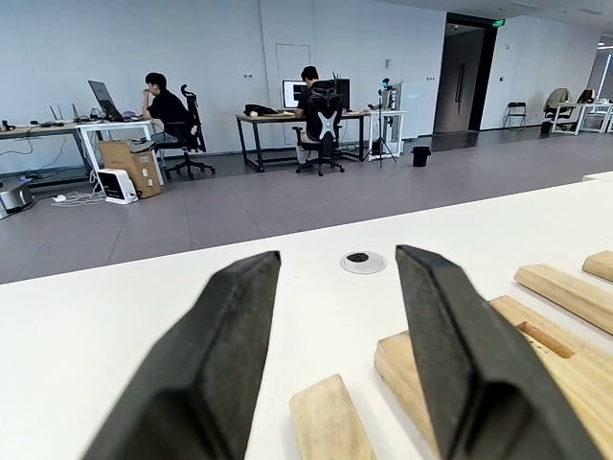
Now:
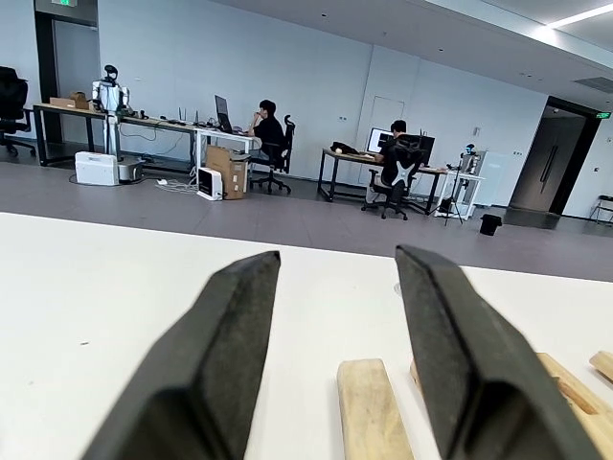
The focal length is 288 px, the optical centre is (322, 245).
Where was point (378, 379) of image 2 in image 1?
[339, 405]
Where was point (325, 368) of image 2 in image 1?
[275, 403]
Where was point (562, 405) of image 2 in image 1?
on the gripper
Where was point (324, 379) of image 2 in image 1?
[276, 420]
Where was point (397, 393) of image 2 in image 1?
[365, 402]
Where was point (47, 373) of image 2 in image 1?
out of view
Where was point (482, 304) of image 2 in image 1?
on the gripper
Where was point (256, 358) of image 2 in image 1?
on the gripper
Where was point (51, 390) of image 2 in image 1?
out of view
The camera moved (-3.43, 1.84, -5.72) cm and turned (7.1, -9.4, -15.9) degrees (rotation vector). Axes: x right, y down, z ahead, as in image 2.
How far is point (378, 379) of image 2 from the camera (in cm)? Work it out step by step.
Match in image 1: (339, 405)
Lens distortion: small
Corrected for the turn = (339, 405) rotated by (-7.1, 9.4, 15.9) degrees = (336, 462)
Disparity in y = 462 - 379 = 83 px
Pixels from centre = 462 - 245 = 217 px
Depth = (focal length * move down - pixels from centre * move ahead) / disparity = (288 * 1.84 - 217 * (-5.72)) / 83 = (529.92 - (-1241.24)) / 83 = 1771.16 / 83 = 21.3 cm
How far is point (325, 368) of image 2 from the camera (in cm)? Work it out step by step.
Match in image 1: (275, 403)
Lens distortion: small
Corrected for the turn = (275, 403) rotated by (-7.1, 9.4, 15.9) degrees = (272, 434)
Disparity in y = 434 - 368 = 66 px
Pixels from centre = 434 - 245 = 189 px
Depth = (focal length * move down - pixels from centre * move ahead) / disparity = (288 * 1.84 - 189 * (-5.72)) / 66 = (529.92 - (-1081.08)) / 66 = 1611 / 66 = 24.4 cm
